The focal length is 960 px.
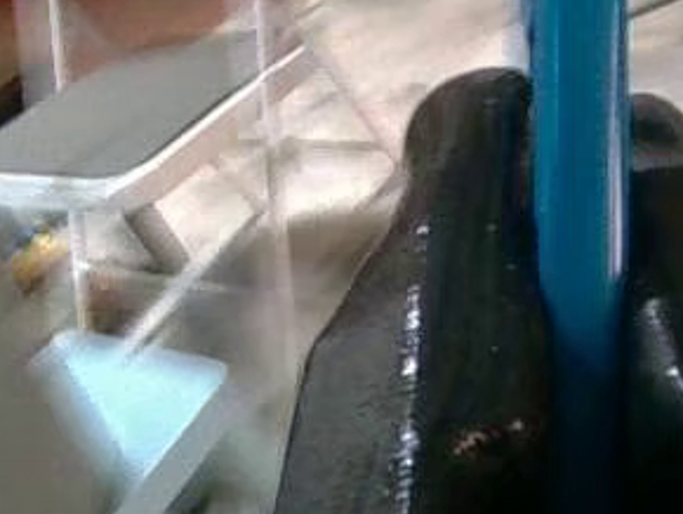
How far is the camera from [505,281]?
6.3 cm

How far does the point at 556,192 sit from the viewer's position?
0.214 ft

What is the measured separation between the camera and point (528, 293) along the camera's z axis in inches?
2.51

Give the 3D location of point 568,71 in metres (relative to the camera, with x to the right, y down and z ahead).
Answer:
(0.016, -0.013, 0.066)

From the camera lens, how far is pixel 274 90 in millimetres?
1151

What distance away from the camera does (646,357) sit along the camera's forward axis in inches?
2.38

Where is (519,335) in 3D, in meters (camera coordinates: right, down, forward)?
(0.011, 0.005, 0.061)

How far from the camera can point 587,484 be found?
0.064 meters

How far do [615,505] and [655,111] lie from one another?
0.034m

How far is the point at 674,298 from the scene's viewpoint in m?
0.061

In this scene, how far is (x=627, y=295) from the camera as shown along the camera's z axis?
0.213 ft

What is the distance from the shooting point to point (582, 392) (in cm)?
6.4

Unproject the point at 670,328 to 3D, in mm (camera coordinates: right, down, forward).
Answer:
(21, 5, 60)
